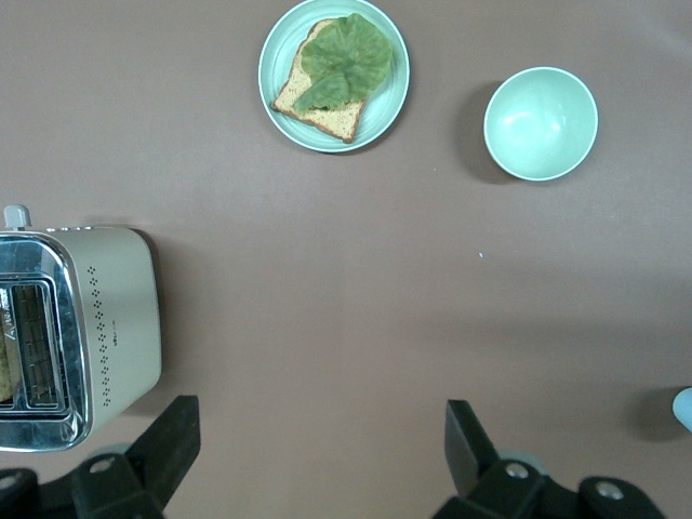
From the camera, how far is point <474, 159>? I need it in millimetres.
563 millimetres
hey which is further back, point <55, 497> or the toaster seen at <117, 335>
the toaster seen at <117, 335>
how far is it point <542, 467> to the toaster seen at <117, 335>
I need it in millimetres.
611 millimetres
I'd like the distance from the camera to point <626, 240>. I need it in millimetres.
560 millimetres
what is distance of point <542, 467> to the camera
I need it in millimetres.
605 millimetres
Let me know the depth of point <397, 190>. I need it in millimetres.
575 millimetres
Let me know the depth of point <358, 267>. I need it in millimetres.
591 millimetres
how far is it point <55, 78> to point <397, 190>
I need it in millimetres.
510 millimetres
